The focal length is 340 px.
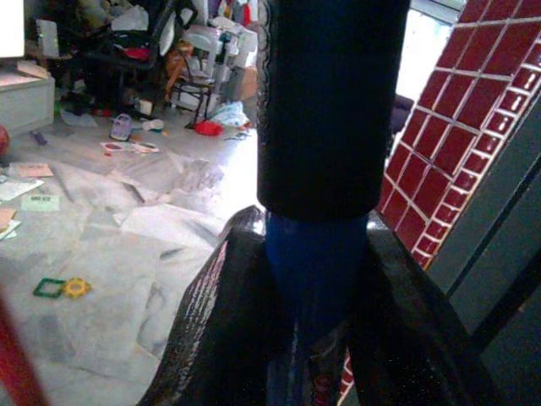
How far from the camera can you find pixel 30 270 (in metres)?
1.013

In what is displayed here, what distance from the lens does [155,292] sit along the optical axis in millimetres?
1080

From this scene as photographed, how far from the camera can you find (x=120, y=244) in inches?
48.29

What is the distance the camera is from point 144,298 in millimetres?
1045

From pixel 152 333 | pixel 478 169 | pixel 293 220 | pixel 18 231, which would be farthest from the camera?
pixel 18 231

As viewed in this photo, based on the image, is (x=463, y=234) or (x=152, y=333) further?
(x=152, y=333)

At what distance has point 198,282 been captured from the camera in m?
0.065

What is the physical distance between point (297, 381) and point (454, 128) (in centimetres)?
36.2

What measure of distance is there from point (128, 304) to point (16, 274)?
32.7 centimetres

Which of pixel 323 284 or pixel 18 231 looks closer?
pixel 323 284

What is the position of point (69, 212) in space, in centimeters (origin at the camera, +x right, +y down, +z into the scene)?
(-76.7, 5.8, 130.0)

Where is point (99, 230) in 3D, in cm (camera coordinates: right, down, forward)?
(-63.3, 12.1, 125.9)

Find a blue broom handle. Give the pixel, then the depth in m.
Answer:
[314,288], 0.066 m

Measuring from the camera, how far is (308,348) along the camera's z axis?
7.3 cm

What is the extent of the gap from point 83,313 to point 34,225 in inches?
17.60

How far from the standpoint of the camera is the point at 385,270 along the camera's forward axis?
2.53 inches

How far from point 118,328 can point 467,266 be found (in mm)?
899

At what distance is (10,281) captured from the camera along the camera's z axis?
96.3cm
